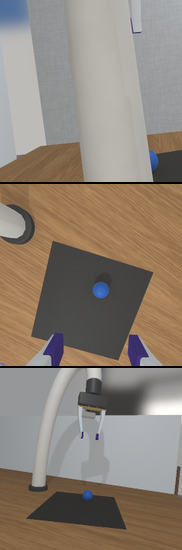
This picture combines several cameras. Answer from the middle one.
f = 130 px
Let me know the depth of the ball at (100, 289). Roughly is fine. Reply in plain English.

330 mm, roughly.

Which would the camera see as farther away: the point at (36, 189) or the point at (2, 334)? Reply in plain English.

The point at (2, 334), I'd say.

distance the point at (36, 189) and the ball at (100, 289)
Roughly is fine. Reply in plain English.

Roughly 290 mm.

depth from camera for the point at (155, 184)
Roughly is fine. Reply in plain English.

I'd estimate 335 mm.

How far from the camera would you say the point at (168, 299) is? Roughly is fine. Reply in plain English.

Depth: 368 mm.

